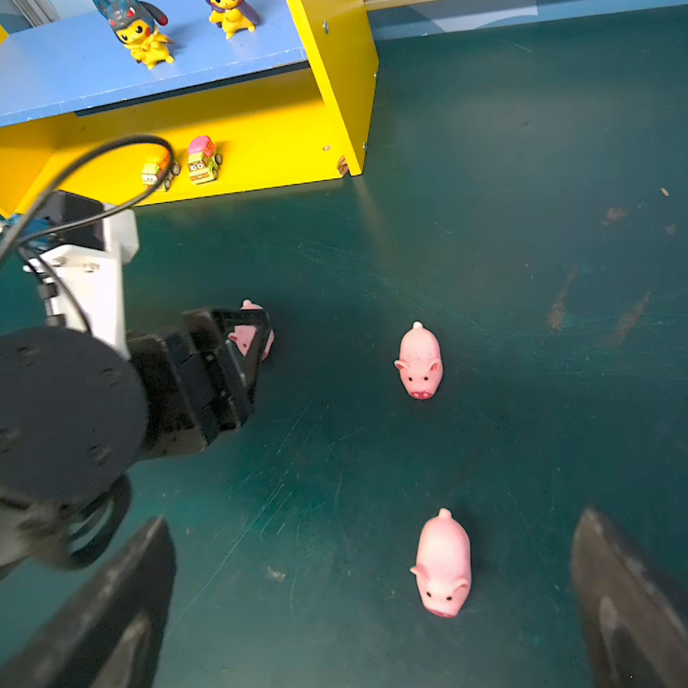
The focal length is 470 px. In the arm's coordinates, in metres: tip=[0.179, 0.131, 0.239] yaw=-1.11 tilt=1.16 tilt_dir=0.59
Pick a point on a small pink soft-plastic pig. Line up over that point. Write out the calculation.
Small pink soft-plastic pig: at (439, 571)
Where the gripper would land: (474, 637)
Gap right in the picture ≈ -0.014 m
Gap up in the picture ≈ 0.028 m
Picture right, in the arm's axes = (cos(yaw), sin(yaw)) = (cos(-1.11), sin(-1.11)) = (0.445, -0.896)
Picture up, in the arm's axes = (-sin(yaw), cos(yaw)) = (0.896, 0.445)
Move = gap right * picture right + gap up * picture up = -0.014 * (0.445, -0.896) + 0.028 * (0.896, 0.445) = (0.019, 0.025) m
Goal = tip + move = (0.179, 0.131) + (0.019, 0.025) = (0.198, 0.156) m
Distance to move = sqrt(0.019^2 + 0.025^2) = 0.031 m
Lined up before moving (within 0.02 m)? 0.031 >= 0.02, so no
